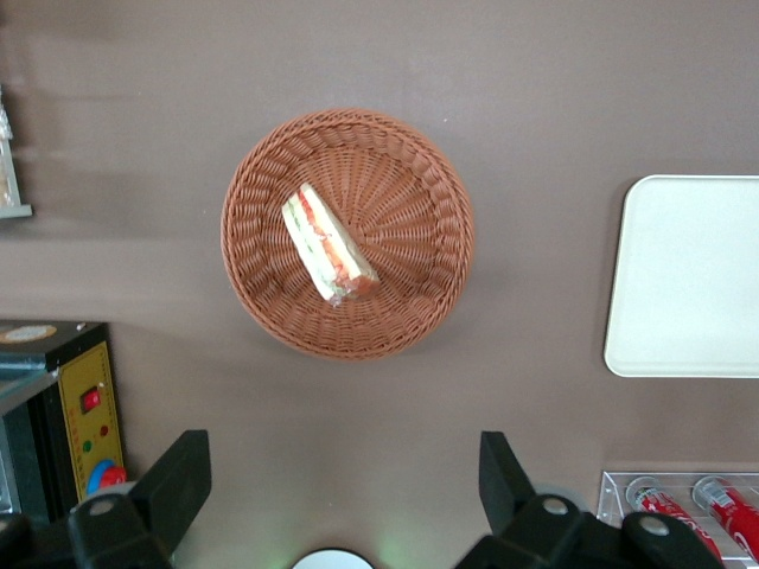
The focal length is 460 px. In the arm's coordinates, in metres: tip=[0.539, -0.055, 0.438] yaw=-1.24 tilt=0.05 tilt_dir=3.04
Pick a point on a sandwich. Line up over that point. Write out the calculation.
Sandwich: pixel (329, 245)
Where the gripper would land: (378, 259)
Offset right in the image: about -0.051 m
Offset up in the image: about 0.027 m
Image right, in the arm's axes = (cos(yaw), sin(yaw)) = (cos(-1.24), sin(-1.24)) = (0.325, -0.946)
Image up, in the arm's axes = (-sin(yaw), cos(yaw)) = (0.946, 0.325)
Move = offset right * image right + offset up * image up = -0.051 * (0.325, -0.946) + 0.027 * (0.946, 0.325) = (0.009, 0.057) m
Goal = tip + move = (0.539, -0.055) + (0.009, 0.057) = (0.548, 0.002) m
Distance to move = sqrt(0.009^2 + 0.057^2) = 0.058 m
Lined up already (within 0.02 m)? 0.058 >= 0.02, so no
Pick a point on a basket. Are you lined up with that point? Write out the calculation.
Basket: pixel (438, 191)
Where the gripper would land: (378, 259)
Offset right in the image: about 0.071 m
Offset up in the image: about 0.083 m
Image right, in the arm's axes = (cos(yaw), sin(yaw)) = (cos(-1.24), sin(-1.24)) = (0.325, -0.946)
Image up, in the arm's axes = (-sin(yaw), cos(yaw)) = (0.946, 0.325)
Move = offset right * image right + offset up * image up = 0.071 * (0.325, -0.946) + 0.083 * (0.946, 0.325) = (0.102, -0.040) m
Goal = tip + move = (0.539, -0.055) + (0.102, -0.040) = (0.641, -0.095) m
Distance to move = sqrt(0.102^2 + (-0.040)^2) = 0.110 m
Lined up (within 0.02 m)? 0.110 >= 0.02, so no
